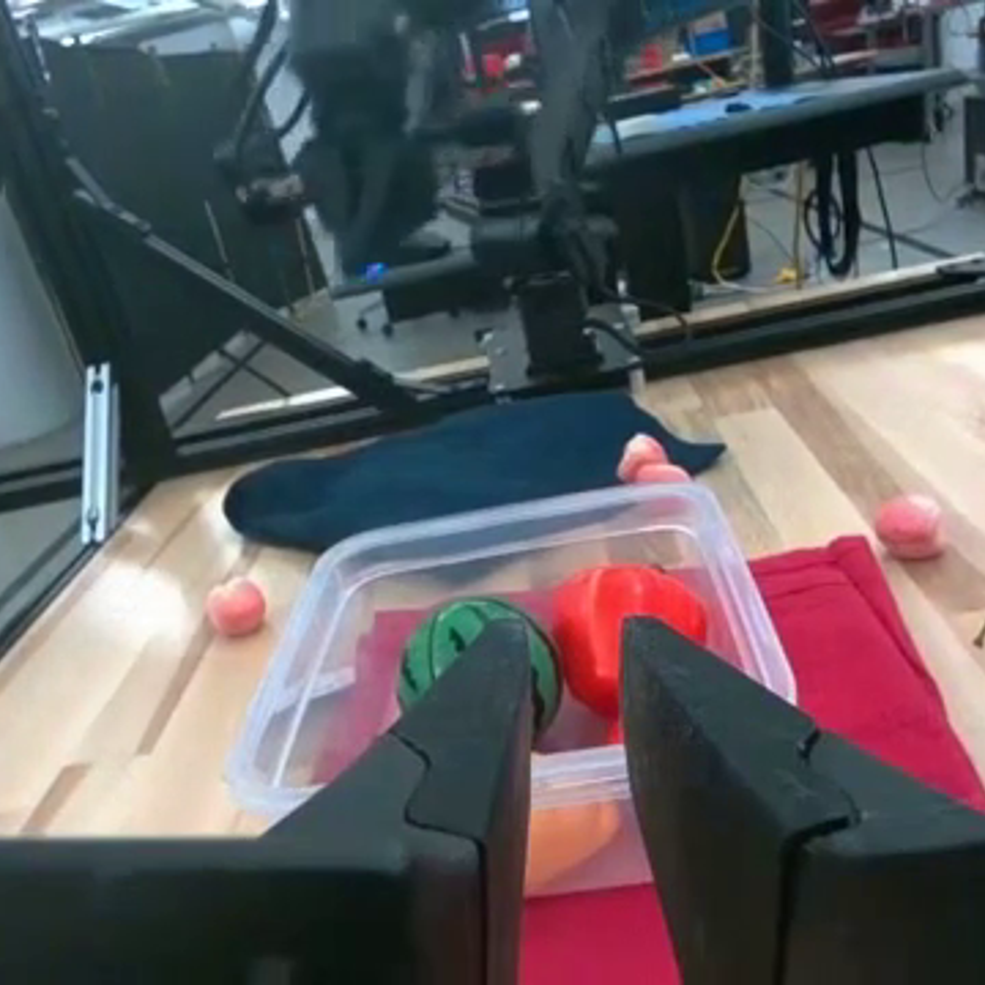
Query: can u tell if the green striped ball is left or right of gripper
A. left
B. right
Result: A.
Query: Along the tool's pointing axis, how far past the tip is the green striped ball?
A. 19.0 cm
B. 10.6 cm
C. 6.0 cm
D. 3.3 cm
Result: A.
